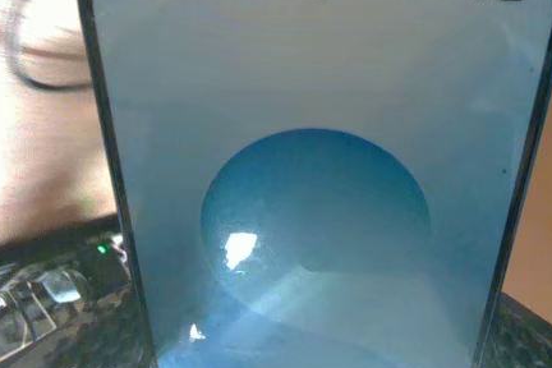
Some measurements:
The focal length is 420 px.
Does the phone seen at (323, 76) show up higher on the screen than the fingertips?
Yes.
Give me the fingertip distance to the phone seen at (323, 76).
Looks like 5.6 cm.
